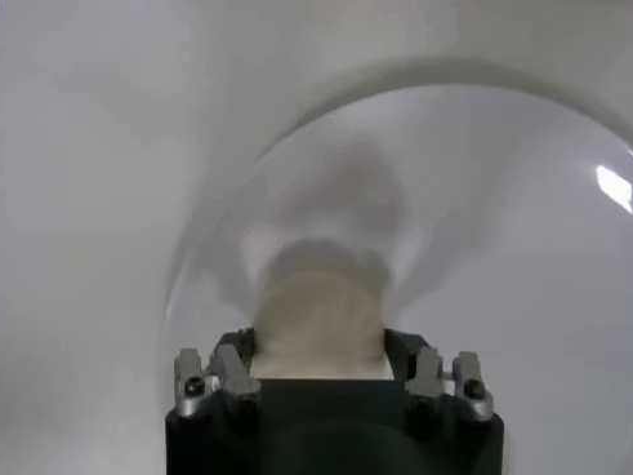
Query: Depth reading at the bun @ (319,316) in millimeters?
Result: Estimated at 228 mm.
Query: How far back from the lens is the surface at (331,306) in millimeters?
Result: The camera is 230 mm from the surface at (331,306).
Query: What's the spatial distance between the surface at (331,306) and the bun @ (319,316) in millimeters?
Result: About 9 mm, straight-line.
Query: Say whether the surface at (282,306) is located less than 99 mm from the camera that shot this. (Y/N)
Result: N
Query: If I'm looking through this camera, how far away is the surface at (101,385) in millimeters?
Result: 244 mm from the camera.
